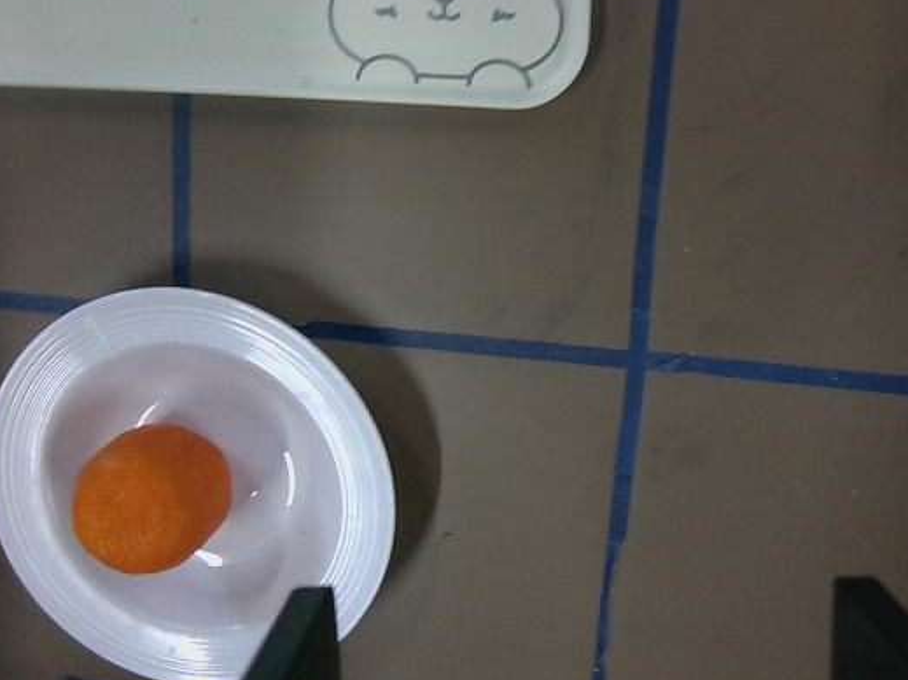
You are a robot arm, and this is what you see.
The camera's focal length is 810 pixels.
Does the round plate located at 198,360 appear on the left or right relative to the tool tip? left
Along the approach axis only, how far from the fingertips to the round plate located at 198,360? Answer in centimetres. 26.7
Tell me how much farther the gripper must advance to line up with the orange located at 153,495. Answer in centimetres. 22.8
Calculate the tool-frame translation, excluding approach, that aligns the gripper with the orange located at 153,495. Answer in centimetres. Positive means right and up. -19.0, -5.9
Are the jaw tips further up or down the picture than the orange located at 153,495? down
